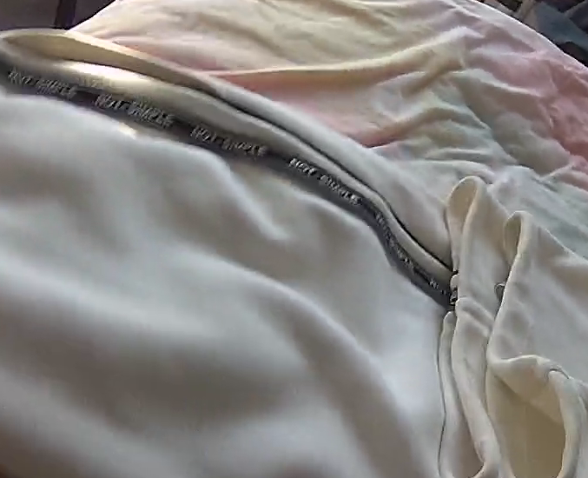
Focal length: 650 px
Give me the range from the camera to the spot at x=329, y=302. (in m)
0.302 m
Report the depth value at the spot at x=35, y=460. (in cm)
19.0 cm
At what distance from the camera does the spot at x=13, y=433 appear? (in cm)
18.7 cm
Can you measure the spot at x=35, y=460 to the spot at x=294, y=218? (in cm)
17.2 cm
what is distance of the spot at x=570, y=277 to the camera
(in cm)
38.2 cm
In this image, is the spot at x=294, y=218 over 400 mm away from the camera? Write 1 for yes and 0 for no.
0
